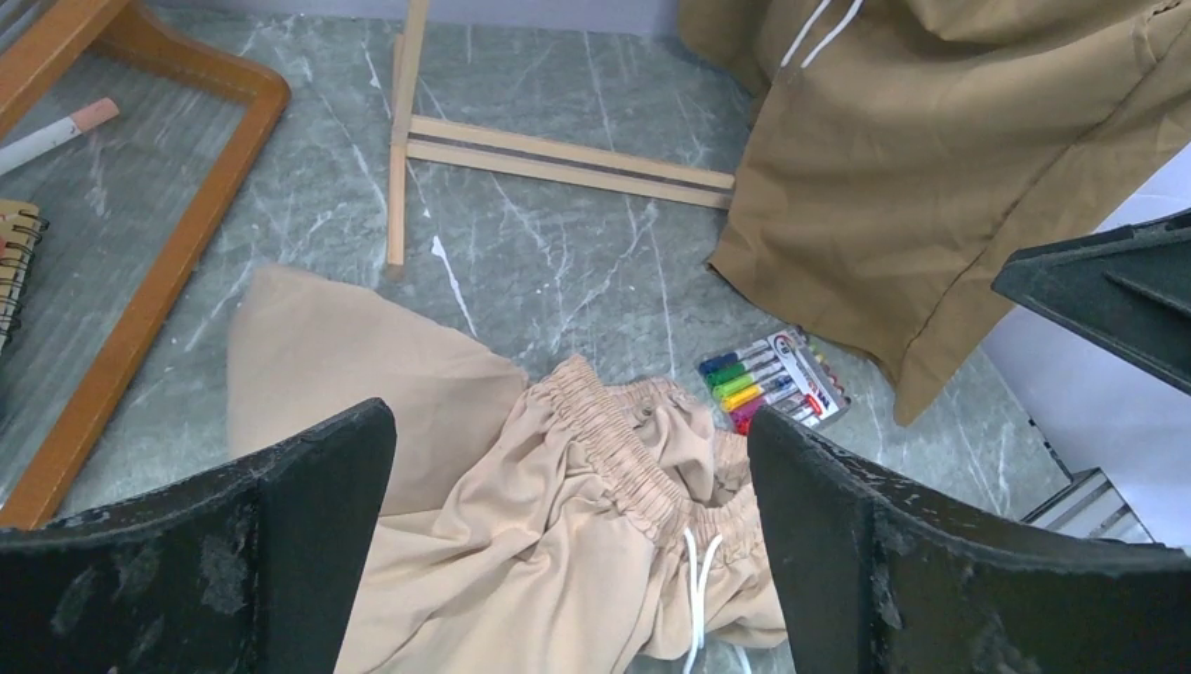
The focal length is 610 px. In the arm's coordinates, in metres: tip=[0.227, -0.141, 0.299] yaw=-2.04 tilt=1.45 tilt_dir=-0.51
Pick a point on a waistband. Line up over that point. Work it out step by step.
Waistband: pixel (593, 406)
Where the gripper would land: (423, 579)
Gap right in the picture: about 0.091 m
Gap up in the picture: about 0.115 m
Picture right, in the arm's axes = (cos(yaw), sin(yaw)) = (cos(-2.04), sin(-2.04)) = (-0.452, -0.892)
Picture up, in the arm's axes = (-sin(yaw), cos(yaw)) = (0.892, -0.452)
Move = gap right * picture right + gap up * picture up = 0.091 * (-0.452, -0.892) + 0.115 * (0.892, -0.452) = (0.061, -0.133) m
Target = tip + move = (0.227, -0.141) + (0.061, -0.133) = (0.288, -0.274) m
Length of the move = sqrt(0.061^2 + (-0.133)^2) = 0.146 m
Already lined up (within 0.02 m)? 0.146 >= 0.02, so no
